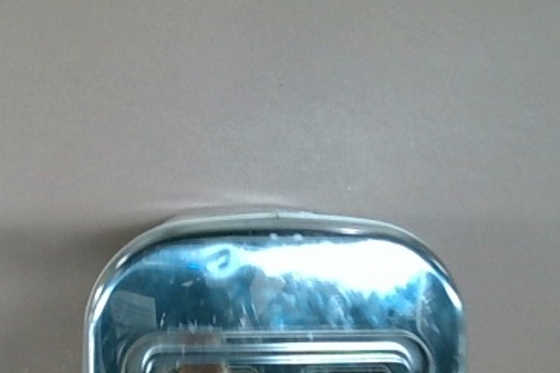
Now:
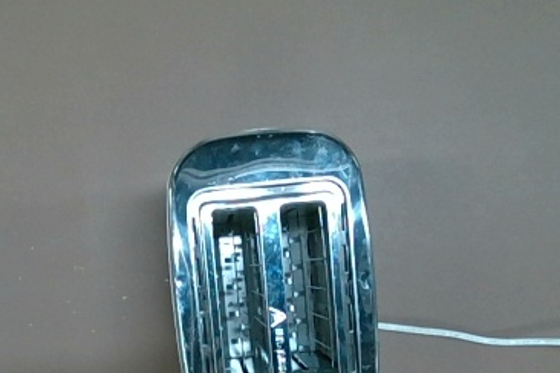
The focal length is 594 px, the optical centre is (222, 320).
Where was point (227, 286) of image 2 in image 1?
out of view
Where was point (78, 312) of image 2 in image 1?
out of view
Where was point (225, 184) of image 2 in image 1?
[200, 327]
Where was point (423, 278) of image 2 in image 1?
out of view
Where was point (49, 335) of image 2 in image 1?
out of view
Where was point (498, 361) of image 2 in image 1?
out of view
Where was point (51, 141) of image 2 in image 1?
out of view
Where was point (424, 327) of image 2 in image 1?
out of view
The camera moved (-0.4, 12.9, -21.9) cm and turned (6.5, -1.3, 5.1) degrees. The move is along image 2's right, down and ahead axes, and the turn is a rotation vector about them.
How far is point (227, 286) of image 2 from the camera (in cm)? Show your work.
In image 1: out of view, so can't triangulate
Depth by eye: about 52.4 cm
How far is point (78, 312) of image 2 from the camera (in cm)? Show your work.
In image 1: out of view, so can't triangulate
Depth by eye: about 62.6 cm
